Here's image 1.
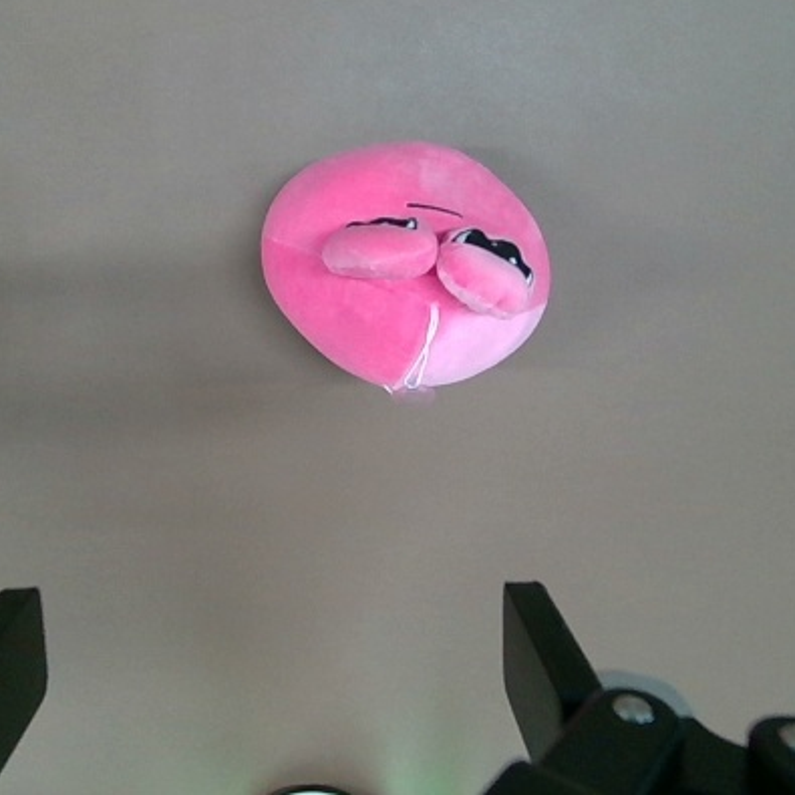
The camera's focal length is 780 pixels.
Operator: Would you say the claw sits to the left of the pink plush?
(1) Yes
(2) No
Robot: (1) Yes
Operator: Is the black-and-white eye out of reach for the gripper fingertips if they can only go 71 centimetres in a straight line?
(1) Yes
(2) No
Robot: (2) No
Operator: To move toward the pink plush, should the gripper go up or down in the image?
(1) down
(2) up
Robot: (2) up
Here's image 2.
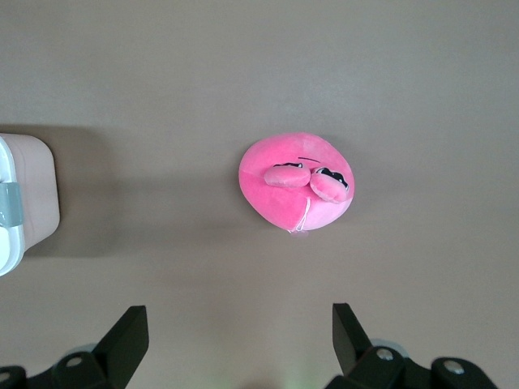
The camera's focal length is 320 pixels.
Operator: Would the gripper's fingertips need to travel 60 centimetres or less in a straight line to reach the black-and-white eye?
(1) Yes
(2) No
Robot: (1) Yes
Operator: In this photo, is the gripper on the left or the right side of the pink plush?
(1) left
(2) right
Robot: (1) left
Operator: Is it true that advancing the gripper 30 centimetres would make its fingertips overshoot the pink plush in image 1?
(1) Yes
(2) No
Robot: (1) Yes
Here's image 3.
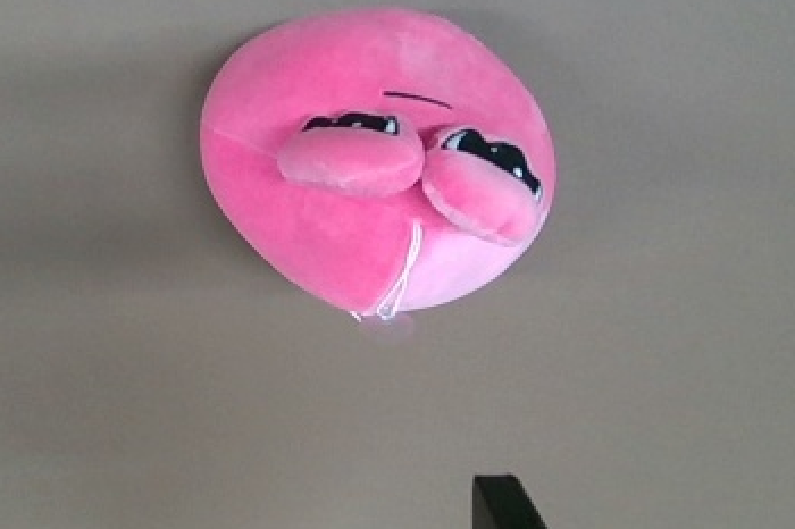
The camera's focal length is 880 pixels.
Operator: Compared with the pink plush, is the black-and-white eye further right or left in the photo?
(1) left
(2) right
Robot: (2) right
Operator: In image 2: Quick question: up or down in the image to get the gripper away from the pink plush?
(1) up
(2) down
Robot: (2) down
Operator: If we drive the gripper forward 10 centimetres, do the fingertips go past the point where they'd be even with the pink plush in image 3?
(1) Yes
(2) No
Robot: (2) No
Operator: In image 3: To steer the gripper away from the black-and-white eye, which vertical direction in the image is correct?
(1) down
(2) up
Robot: (1) down
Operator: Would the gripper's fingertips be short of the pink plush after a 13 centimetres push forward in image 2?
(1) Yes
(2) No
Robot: (1) Yes
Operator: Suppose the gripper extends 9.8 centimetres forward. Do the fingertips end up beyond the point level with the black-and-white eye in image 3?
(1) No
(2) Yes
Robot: (1) No
